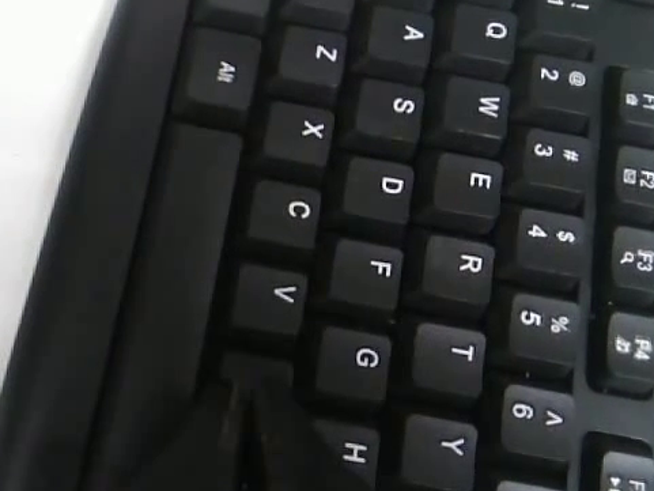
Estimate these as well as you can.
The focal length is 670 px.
Along the viewing direction, how far away is the keyboard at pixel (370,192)?
~5.6 inches
Side offset from my fingertips to the keyboard?
right 1.1 inches
Tell me whether the keyboard is above or below the gripper axis in the wrist view, and how far.
up 1.6 inches
